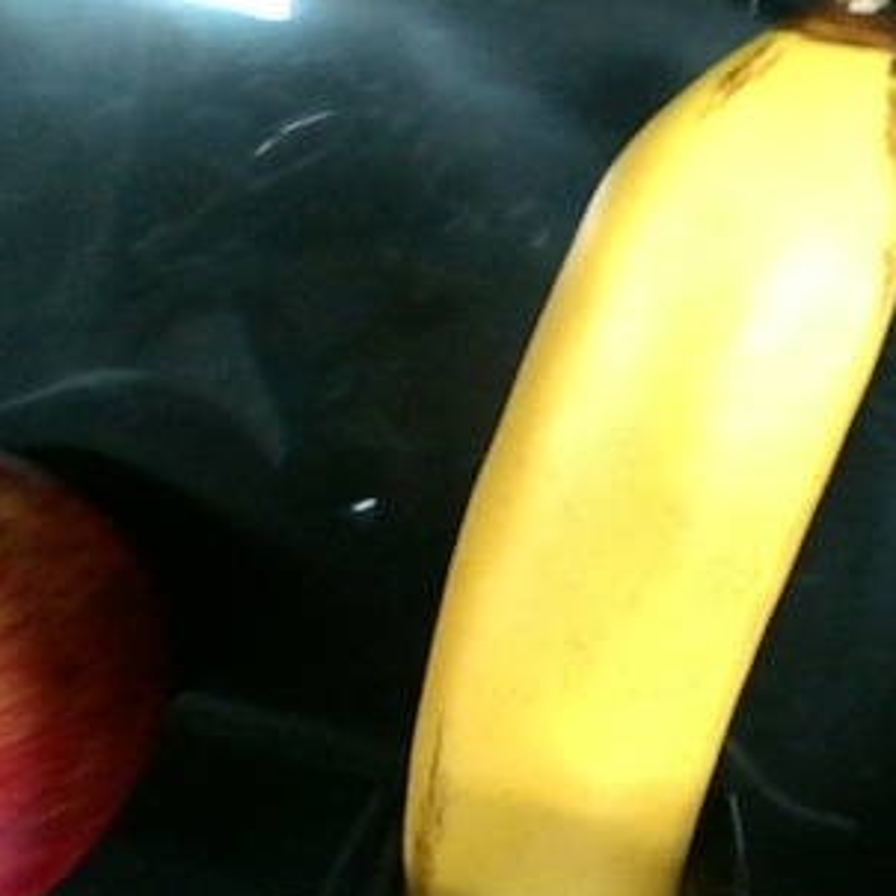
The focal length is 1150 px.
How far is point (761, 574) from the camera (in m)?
0.126
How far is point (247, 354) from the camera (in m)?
0.198
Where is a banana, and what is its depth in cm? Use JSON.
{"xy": [713, 324], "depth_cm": 11.6}
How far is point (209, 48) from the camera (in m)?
0.186
